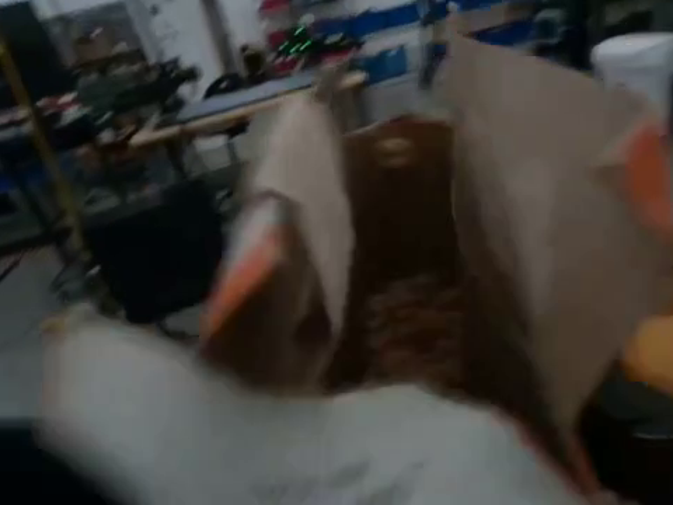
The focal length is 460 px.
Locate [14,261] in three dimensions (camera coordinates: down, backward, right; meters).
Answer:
(0.072, -3.641, -2.509)

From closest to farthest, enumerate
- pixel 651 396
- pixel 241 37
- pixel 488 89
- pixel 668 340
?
pixel 651 396
pixel 488 89
pixel 668 340
pixel 241 37

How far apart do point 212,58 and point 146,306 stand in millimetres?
2325

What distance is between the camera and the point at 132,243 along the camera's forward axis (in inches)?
85.57

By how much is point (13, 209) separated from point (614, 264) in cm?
491.2

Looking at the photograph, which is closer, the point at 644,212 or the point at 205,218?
the point at 644,212

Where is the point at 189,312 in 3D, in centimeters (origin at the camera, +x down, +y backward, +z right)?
(30.9, -238.8, -75.7)

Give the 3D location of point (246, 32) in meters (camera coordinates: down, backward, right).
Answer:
(-1.810, -3.785, -0.743)

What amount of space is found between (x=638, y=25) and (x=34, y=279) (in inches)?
185.51

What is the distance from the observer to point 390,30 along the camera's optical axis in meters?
4.409

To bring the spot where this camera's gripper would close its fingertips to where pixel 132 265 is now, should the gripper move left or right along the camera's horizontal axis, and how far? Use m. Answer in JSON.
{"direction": "left", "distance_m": 0.992}

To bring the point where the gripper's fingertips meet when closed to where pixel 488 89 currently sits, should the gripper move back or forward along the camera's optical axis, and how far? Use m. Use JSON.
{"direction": "back", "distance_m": 0.019}

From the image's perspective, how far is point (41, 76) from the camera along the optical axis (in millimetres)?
2525

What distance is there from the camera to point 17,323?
8.966ft

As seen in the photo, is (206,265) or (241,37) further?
(241,37)

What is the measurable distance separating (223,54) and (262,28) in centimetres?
39.8

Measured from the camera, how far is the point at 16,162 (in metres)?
3.051

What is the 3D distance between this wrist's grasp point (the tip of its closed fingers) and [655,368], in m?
0.299

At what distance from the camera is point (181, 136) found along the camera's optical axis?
2.395 m

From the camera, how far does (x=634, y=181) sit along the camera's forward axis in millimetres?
67

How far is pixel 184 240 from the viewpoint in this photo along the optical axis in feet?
7.388

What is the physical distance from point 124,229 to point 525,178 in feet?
7.493

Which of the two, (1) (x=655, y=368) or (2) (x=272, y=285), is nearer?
(2) (x=272, y=285)

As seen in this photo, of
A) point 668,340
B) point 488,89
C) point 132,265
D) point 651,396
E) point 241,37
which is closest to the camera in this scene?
point 651,396

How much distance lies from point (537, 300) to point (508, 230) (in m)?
0.015

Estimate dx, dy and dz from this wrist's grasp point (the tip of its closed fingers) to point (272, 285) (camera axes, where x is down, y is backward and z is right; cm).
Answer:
(-1.5, 3.6, -2.6)

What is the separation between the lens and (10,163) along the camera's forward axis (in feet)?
10.018
